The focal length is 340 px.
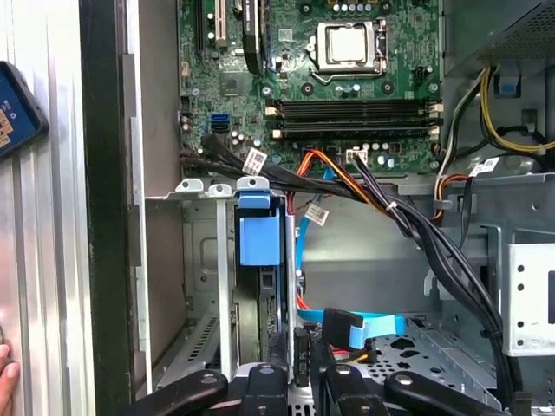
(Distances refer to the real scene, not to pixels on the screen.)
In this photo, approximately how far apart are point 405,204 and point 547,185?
0.096 meters

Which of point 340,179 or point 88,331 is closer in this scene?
point 340,179

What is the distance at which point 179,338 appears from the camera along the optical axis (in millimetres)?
288

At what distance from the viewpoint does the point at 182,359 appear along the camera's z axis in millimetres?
240

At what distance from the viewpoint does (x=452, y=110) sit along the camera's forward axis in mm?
332

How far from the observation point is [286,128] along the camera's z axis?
31.6 cm

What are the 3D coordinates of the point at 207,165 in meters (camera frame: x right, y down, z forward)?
(-0.056, -0.037, 0.274)

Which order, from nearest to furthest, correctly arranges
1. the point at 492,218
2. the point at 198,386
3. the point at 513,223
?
the point at 198,386, the point at 513,223, the point at 492,218

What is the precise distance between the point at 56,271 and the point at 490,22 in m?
0.448

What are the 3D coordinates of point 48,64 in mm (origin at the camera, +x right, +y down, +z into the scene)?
(-229, -148, 340)

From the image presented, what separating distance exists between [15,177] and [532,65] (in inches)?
20.10

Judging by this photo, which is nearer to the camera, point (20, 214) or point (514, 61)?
point (514, 61)

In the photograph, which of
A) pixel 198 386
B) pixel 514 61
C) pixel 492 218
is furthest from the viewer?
pixel 514 61

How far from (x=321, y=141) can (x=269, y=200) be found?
0.157 m

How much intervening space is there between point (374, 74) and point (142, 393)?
310 millimetres

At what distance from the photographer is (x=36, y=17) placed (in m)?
0.339

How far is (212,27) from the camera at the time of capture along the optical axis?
1.041 feet

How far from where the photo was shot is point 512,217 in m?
0.228

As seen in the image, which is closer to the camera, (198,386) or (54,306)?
(198,386)

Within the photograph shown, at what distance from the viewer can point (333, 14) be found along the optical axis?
32.1 centimetres

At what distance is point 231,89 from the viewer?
32.3cm

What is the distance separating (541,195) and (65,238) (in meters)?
0.401

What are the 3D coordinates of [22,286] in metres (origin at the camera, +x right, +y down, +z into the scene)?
(-0.261, 0.077, 0.348)
